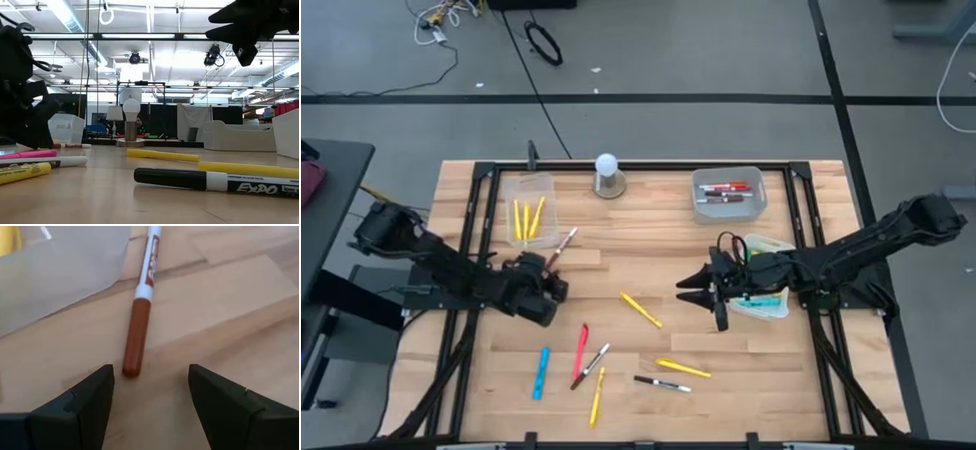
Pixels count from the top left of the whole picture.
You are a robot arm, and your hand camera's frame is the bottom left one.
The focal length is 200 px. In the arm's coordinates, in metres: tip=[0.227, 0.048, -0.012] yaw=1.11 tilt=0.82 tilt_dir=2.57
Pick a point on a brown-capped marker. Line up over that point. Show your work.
Brown-capped marker: at (142, 316)
Going straight down, the gripper lands at: (152, 375)
Offset right in the image ~ -0.007 m
Offset up in the image ~ 0.031 m
Image right, in the arm's axes = (cos(yaw), sin(yaw)) = (cos(1.11), sin(1.11)) = (0.445, 0.896)
Image up, in the arm's axes = (-sin(yaw), cos(yaw)) = (-0.896, 0.445)
Move = offset right * image right + offset up * image up = -0.007 * (0.445, 0.896) + 0.031 * (-0.896, 0.445) = (-0.031, 0.008) m
Goal = tip + move = (0.227, 0.048) + (-0.031, 0.008) = (0.196, 0.056) m
Length of the move = sqrt((-0.031)**2 + 0.008**2) = 0.032 m
Lined up before moving (within 0.02 m)? 0.032 >= 0.02, so no
